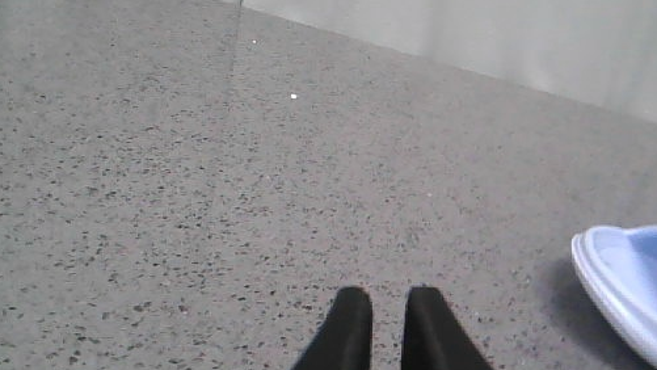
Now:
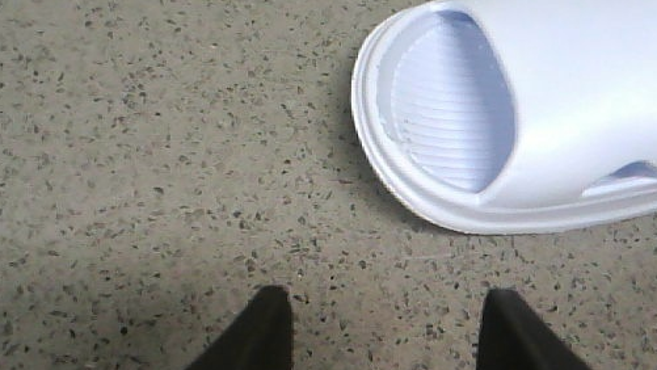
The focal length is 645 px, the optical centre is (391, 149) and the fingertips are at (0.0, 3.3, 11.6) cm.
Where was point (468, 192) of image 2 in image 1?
out of view
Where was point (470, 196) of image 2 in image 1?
out of view
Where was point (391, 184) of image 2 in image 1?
[605, 296]
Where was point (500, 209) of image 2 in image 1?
out of view
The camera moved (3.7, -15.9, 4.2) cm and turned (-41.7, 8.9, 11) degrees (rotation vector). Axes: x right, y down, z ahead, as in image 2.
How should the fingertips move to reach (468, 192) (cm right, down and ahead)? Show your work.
Same point in image 1: out of view, so can't triangulate
Depth ~ 21.0 cm
Right of the camera = (x - centre x) * depth / focal length = (468 - 391) * 21.0 / 645 = 2.5 cm
Down from the camera = (y - centre y) * depth / focal length = (192 - 149) * 21.0 / 645 = 1.4 cm
From the fingertips = (right, down, depth) - fingertips = (2.5, 1.4, 21.0) - (0.0, 3.3, 11.6) = (2.5, -1.9, 9.4) cm
Would the fingertips close on that exact spot? no
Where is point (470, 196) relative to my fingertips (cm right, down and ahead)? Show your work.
Same point in image 1: out of view, so can't triangulate
Depth ~ 20.8 cm
Right of the camera = (x - centre x) * depth / focal length = (470 - 391) * 20.8 / 645 = 2.5 cm
Down from the camera = (y - centre y) * depth / focal length = (196 - 149) * 20.8 / 645 = 1.5 cm
From the fingertips = (right, down, depth) - fingertips = (2.5, 1.5, 20.8) - (0.0, 3.3, 11.6) = (2.5, -1.8, 9.2) cm
Would the fingertips close on that exact spot? no
